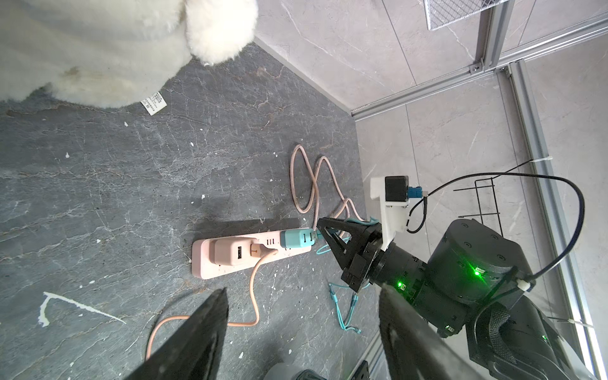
the spot at pixel (106, 302) depth (from camera): 20.1 cm
the spot at pixel (484, 171) vs the spot at pixel (227, 93) depth delta: 28.6 cm
3D distance between the spot at pixel (484, 171) and the spot at pixel (227, 93): 73.5 cm
nearer item, the spot at pixel (262, 351) vs the spot at pixel (421, 37): the spot at pixel (262, 351)
